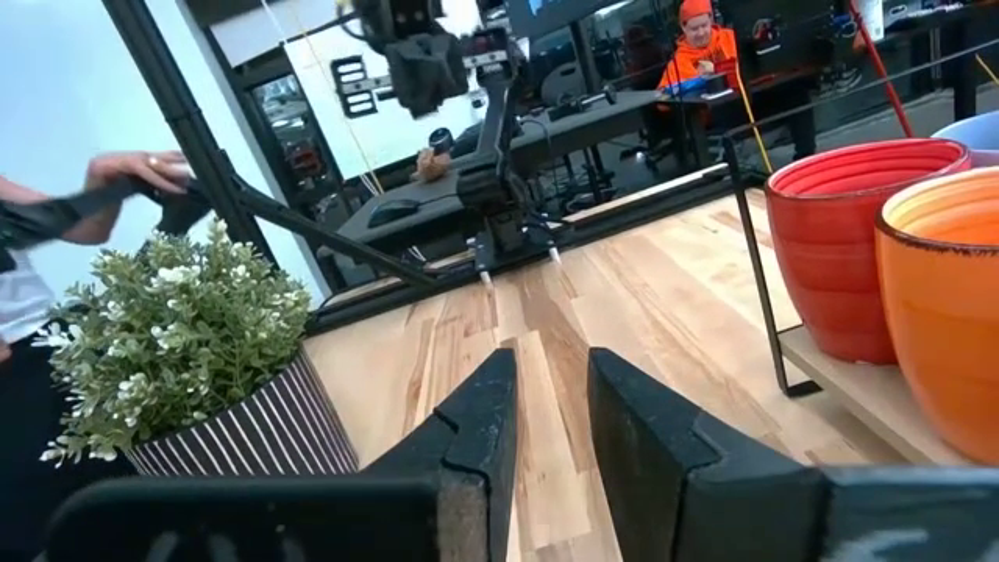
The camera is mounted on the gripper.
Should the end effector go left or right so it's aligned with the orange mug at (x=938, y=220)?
Right
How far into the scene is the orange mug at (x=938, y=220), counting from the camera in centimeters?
21.0 cm
